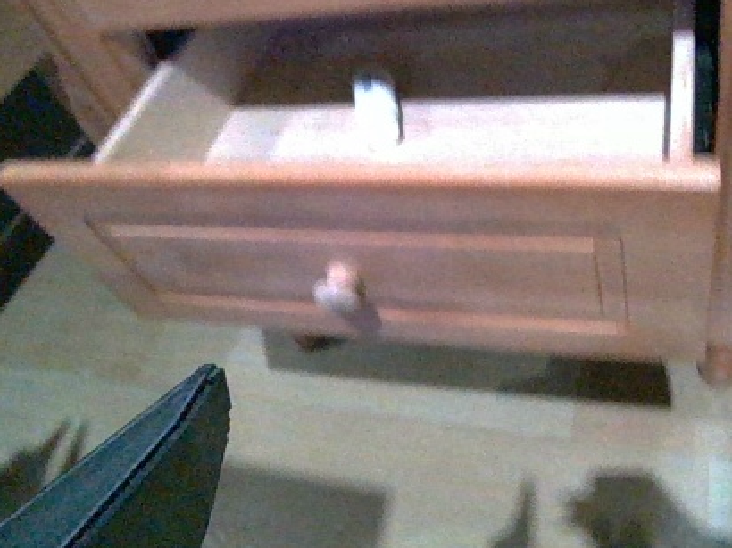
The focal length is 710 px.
TCP-closest the open drawer seen at x=368, y=250 or the bottle seen at x=379, y=109	the open drawer
